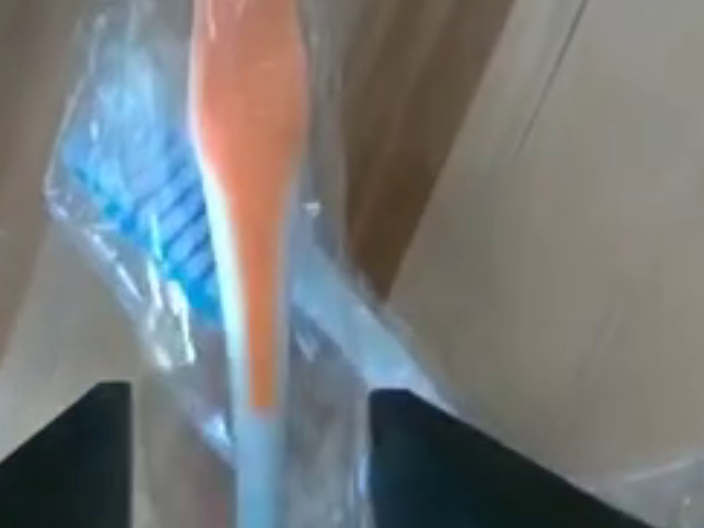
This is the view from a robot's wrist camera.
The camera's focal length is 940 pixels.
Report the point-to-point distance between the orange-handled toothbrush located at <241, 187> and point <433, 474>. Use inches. About 1.5 inches
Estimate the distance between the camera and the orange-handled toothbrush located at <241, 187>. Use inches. About 4.0 inches
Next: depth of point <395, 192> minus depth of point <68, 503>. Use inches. About 1.8 inches
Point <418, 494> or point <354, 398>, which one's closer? Point <418, 494>
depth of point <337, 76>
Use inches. About 4.3 inches
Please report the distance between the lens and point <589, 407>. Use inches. About 5.2 inches
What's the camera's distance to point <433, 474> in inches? About 3.4 inches
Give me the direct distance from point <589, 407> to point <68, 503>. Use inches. About 3.2 inches
